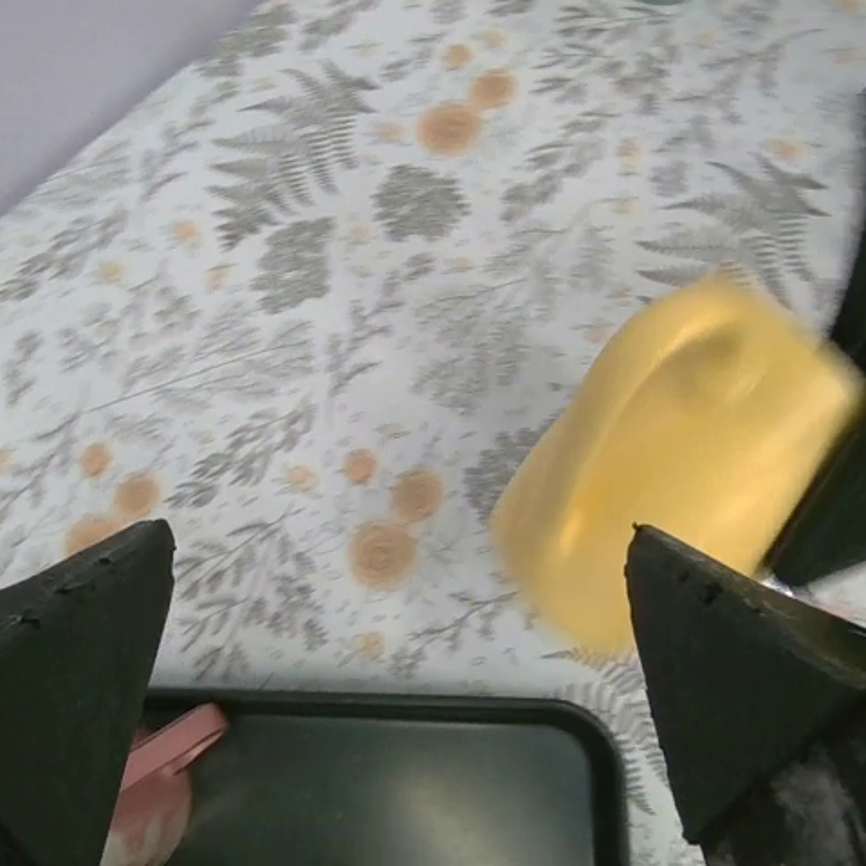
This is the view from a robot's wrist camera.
In order to be centred horizontally, the floral mug @ (148, 829) would have to be shifted to the right.
To reach the floral mug @ (148, 829), the black plastic tray @ (365, 780) would have to move horizontally in the image, toward the left.
